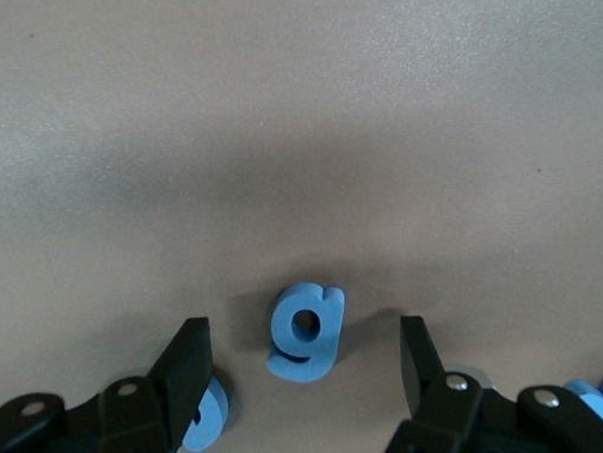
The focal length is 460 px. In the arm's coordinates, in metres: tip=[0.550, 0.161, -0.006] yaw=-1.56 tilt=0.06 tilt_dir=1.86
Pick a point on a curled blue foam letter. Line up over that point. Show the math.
Curled blue foam letter: at (303, 350)
Going straight down, the gripper lands at: (304, 336)
Offset right in the picture ≈ 0.001 m
Offset up in the picture ≈ -0.001 m
Picture right, in the arm's axes = (cos(yaw), sin(yaw)) = (cos(-1.56), sin(-1.56)) = (0.011, -1.000)
Picture up, in the arm's axes = (-sin(yaw), cos(yaw)) = (1.000, 0.011)
Move = offset right × picture right + offset up × picture up = 0.001 × (0.011, -1.000) + (-0.001) × (1.000, 0.011) = (-0.001, -0.001) m
New position = tip + move = (0.550, 0.161) + (-0.001, -0.001) = (0.549, 0.160) m
Length of the move = √((-0.001)² + (-0.001)²) = 0.001 m
Lined up before moving (within 0.02 m)? 0.001 < 0.02, so yes
